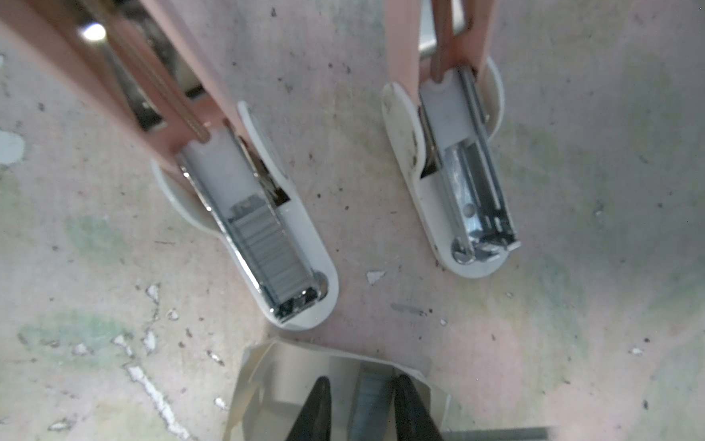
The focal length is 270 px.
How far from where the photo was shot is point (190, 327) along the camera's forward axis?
0.095m

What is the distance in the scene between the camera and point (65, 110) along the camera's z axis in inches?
3.62

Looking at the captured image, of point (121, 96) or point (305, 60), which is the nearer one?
point (121, 96)

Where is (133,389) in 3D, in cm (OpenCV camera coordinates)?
(-7.7, 5.6, 9.4)

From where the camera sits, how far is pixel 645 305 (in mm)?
105

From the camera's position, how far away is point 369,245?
0.098 meters

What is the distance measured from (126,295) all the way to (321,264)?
0.069 metres

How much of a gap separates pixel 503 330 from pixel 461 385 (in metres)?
0.026

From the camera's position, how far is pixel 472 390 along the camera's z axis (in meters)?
0.102

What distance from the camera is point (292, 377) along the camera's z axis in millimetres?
94

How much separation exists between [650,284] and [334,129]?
0.139 m

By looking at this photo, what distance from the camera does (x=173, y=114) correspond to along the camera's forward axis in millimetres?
67

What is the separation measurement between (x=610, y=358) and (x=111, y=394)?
0.191 meters

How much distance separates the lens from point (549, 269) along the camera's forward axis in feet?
0.336

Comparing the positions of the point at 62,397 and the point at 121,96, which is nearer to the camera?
the point at 121,96

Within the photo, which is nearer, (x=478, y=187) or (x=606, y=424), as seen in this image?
(x=478, y=187)

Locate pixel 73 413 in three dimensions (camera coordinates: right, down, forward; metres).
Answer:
(-0.097, 0.063, 0.093)
